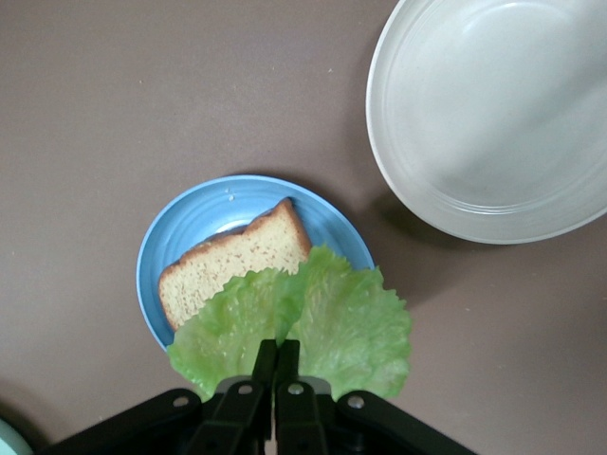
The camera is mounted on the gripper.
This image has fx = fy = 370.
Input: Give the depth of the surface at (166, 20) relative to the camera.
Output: 26.8 centimetres.
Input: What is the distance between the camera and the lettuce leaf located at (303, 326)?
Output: 15.6 centimetres.
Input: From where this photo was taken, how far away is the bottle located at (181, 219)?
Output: I can't find the bottle in this picture.
